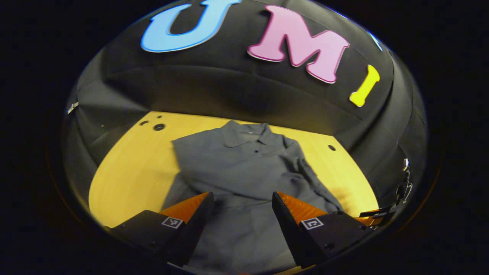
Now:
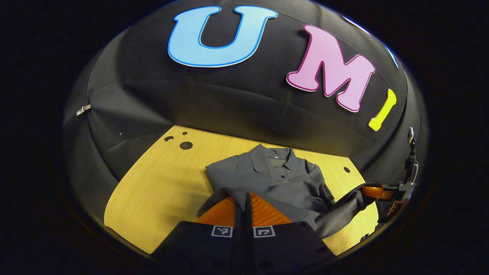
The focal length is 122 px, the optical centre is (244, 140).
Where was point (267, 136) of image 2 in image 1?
[241, 113]
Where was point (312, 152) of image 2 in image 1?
[292, 129]
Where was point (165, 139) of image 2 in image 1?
[140, 124]
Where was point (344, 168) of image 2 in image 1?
[329, 146]
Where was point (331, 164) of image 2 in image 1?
[313, 142]
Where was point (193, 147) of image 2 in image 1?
[165, 128]
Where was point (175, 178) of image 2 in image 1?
[146, 157]
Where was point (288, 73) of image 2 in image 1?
[249, 46]
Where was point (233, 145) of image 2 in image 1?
[205, 123]
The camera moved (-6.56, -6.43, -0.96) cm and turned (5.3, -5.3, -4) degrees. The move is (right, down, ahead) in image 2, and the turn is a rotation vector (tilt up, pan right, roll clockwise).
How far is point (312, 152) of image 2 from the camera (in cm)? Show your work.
Same point in image 1: (292, 129)
Lens distortion: too large to triangulate
Depth ~ 57.1 cm
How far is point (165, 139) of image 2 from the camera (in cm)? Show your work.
Same point in image 1: (140, 124)
Lens distortion: too large to triangulate
Depth ~ 44.7 cm
